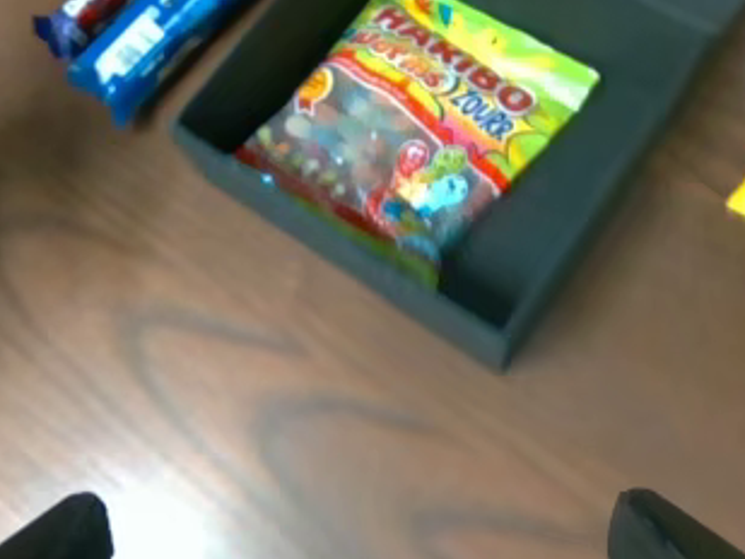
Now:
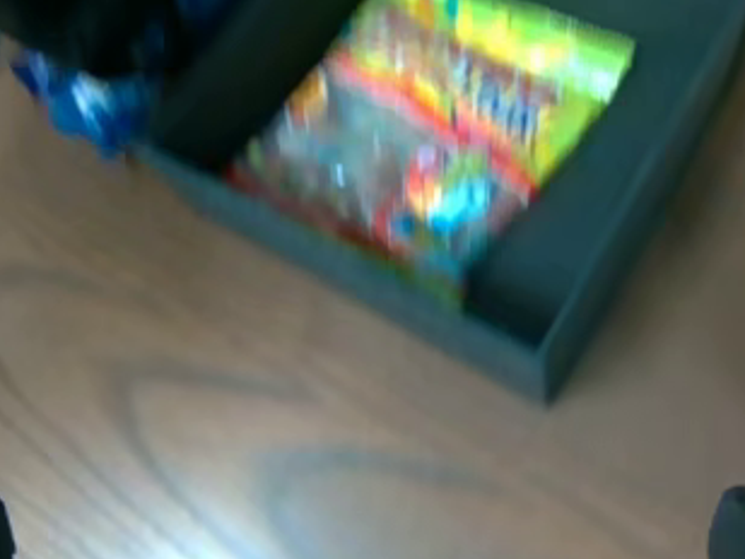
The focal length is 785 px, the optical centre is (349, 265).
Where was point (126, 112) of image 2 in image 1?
[139, 76]
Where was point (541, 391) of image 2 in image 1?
[499, 362]
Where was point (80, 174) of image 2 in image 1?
[96, 132]
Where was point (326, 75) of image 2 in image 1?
[332, 64]
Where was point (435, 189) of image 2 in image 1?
[421, 177]
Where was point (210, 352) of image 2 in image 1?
[213, 305]
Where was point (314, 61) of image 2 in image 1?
[322, 51]
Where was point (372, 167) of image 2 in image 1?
[367, 153]
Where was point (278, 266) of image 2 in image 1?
[277, 233]
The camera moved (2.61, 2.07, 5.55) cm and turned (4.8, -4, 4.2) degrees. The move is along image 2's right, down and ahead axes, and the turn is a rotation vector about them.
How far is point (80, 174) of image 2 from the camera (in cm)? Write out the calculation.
Match in image 1: (96, 132)
Lens distortion: small
Without the rotation = (96, 132) rotated by (-4.8, 4, -4.2) degrees = (151, 217)
Parallax in x = 151 − 80 = 71 px
Pixels from centre = 151 − 349 = -198 px
Depth = (focal length × move right − pixels from centre × move ahead) ÷ parallax = (785 × 2.61 − (-198) × 5.55) ÷ 71 = (2048.85 − (-1098.9)) ÷ 71 = 3147.75 ÷ 71 = 44.3 cm
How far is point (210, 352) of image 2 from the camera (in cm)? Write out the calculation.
Match in image 1: (213, 305)
Lens distortion: small
Without the rotation = (213, 305) rotated by (-4.8, 4, -4.2) degrees = (274, 379)
Parallax in x = 274 − 210 = 64 px
Pixels from centre = 274 − 349 = -75 px
Depth = (focal length × move right − pixels from centre × move ahead) ÷ parallax = (785 × 2.61 − (-75) × 5.55) ÷ 64 = (2048.85 − (-416.25)) ÷ 64 = 2465.1 ÷ 64 = 38.5 cm
